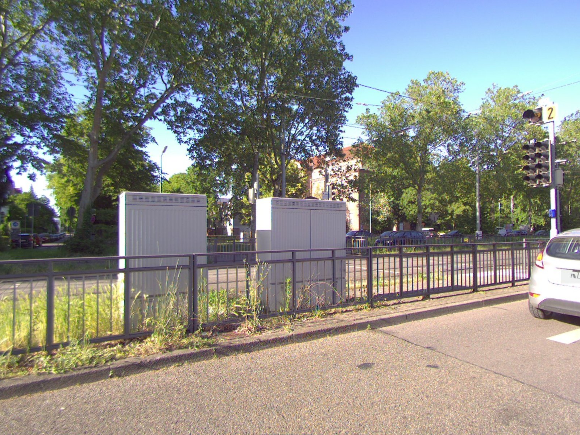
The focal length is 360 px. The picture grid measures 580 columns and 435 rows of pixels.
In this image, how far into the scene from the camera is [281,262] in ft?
17.2

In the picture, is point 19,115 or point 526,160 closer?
point 526,160

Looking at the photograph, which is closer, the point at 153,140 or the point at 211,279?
the point at 211,279

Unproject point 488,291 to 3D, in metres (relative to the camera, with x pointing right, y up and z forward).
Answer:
(3.73, -1.34, 6.72)

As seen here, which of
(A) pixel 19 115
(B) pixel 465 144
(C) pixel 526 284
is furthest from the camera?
(B) pixel 465 144

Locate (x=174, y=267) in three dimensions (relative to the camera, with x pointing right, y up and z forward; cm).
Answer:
(-138, -57, 425)

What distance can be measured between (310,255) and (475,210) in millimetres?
37779

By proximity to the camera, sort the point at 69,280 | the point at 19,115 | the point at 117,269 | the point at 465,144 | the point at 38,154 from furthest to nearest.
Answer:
the point at 465,144
the point at 38,154
the point at 19,115
the point at 69,280
the point at 117,269

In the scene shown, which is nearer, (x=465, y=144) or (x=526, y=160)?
(x=526, y=160)

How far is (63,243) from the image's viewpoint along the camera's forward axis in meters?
17.7

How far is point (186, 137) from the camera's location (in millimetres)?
22536

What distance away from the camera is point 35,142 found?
840 inches

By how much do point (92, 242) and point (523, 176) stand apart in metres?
18.7

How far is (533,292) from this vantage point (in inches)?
213

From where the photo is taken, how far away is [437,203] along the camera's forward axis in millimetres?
59878

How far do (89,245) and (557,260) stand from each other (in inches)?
746

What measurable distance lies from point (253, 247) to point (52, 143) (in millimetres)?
21892

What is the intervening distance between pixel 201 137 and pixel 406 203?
48.8m

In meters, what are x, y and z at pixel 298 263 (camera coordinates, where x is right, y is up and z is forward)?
(0.13, -0.65, 5.25)

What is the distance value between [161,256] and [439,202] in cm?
6107

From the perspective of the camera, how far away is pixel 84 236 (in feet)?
59.2

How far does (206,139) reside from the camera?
65.3ft

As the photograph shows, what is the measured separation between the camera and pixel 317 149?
28.6 metres
